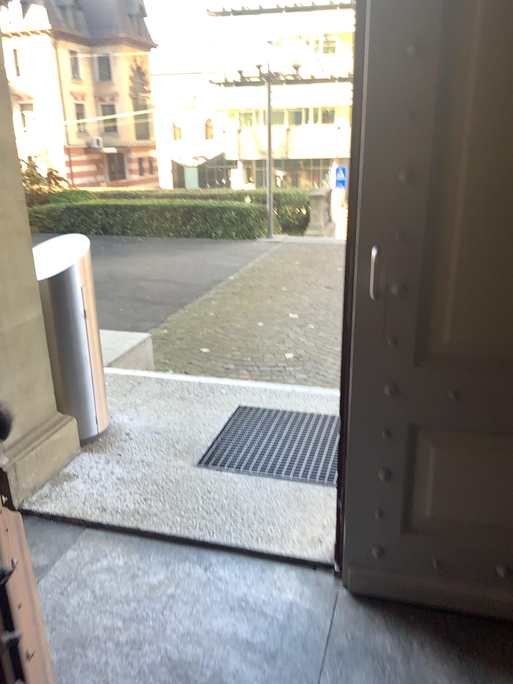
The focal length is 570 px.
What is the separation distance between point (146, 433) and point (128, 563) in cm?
108

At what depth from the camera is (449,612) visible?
1843 millimetres

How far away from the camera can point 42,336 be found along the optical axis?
256cm

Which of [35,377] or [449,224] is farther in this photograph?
[35,377]

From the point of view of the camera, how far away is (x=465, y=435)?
1672 millimetres

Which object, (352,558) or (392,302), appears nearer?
(392,302)

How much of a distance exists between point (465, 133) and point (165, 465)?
2041 millimetres

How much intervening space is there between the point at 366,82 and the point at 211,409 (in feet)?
7.72

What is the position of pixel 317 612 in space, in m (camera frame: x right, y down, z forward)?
(0.21, 0.93, 1.90)

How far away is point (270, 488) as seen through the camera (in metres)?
2.57

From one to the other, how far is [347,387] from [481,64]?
3.14ft

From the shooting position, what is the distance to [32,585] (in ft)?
3.51

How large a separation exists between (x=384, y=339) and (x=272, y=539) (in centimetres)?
104

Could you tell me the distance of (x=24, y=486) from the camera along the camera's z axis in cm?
243

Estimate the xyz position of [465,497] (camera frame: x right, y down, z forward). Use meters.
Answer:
(0.64, 0.49, 1.73)

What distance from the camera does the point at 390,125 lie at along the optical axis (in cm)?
149

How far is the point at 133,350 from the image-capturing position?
4465 millimetres

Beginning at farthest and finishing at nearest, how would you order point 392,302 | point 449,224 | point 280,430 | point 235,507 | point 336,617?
point 280,430 > point 235,507 > point 336,617 > point 392,302 > point 449,224

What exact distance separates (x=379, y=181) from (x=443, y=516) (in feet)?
3.39

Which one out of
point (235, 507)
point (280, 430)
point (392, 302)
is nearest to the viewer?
point (392, 302)

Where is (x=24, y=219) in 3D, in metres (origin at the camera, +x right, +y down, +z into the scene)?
(-0.98, -0.49, 2.41)

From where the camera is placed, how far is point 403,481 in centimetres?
176
